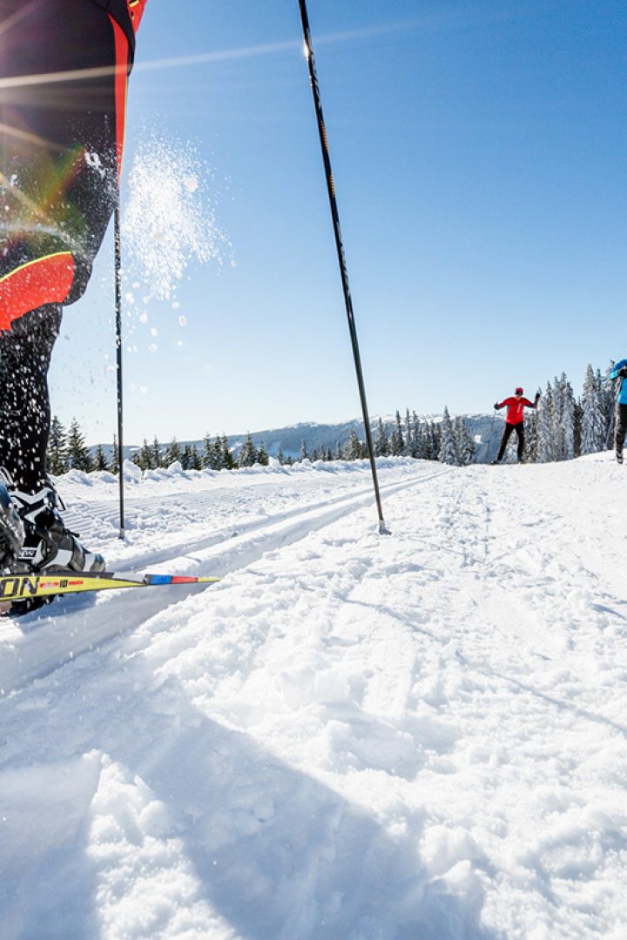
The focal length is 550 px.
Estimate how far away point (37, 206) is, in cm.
103.1
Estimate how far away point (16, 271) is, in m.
1.024
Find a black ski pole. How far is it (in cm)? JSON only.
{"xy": [119, 366], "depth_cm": 131.6}
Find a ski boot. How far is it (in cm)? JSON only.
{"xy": [47, 543], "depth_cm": 105.0}
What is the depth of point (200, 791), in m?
0.936
